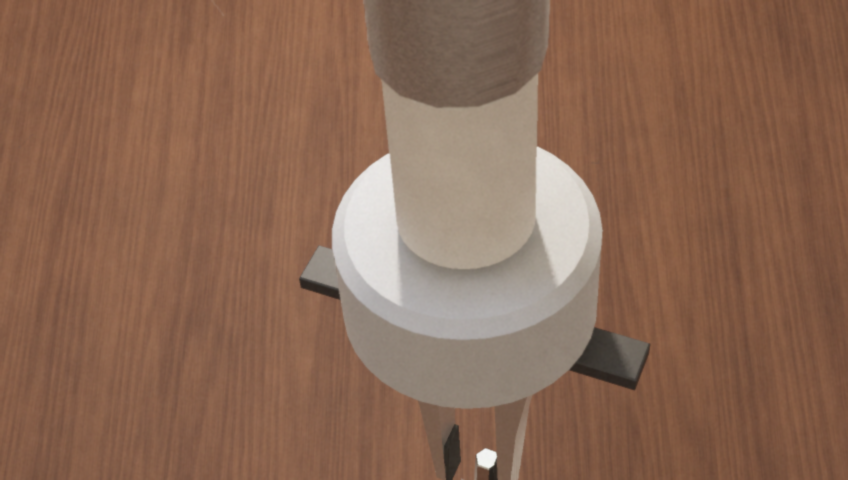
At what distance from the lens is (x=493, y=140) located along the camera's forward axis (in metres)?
0.36

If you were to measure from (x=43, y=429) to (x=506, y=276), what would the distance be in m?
0.38

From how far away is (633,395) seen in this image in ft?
2.34

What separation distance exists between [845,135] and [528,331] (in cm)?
45.5

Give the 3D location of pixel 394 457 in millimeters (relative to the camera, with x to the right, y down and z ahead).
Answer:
(-15, 107, 694)

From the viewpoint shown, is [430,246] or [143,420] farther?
[143,420]

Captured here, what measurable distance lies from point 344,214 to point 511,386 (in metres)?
0.07

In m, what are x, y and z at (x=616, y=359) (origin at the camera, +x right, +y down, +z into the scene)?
(0.059, 0.036, 0.428)

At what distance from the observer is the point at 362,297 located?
398 millimetres

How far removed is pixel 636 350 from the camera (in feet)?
1.41

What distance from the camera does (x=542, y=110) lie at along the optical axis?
79.2cm

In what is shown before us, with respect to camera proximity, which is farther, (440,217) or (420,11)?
(440,217)

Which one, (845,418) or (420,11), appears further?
(845,418)

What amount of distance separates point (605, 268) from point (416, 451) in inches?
5.63

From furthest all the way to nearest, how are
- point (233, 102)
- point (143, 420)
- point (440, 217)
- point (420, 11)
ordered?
point (233, 102) > point (143, 420) > point (440, 217) > point (420, 11)

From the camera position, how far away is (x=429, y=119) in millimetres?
352

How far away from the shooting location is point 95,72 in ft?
2.62

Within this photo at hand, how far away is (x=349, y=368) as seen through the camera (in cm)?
71.6

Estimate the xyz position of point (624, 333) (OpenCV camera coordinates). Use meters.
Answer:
(0.104, 0.048, 0.728)

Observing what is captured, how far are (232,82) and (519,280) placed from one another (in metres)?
0.43

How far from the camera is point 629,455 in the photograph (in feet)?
2.29

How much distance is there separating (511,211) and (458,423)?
1.100ft

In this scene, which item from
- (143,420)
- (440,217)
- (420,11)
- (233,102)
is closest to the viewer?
(420,11)
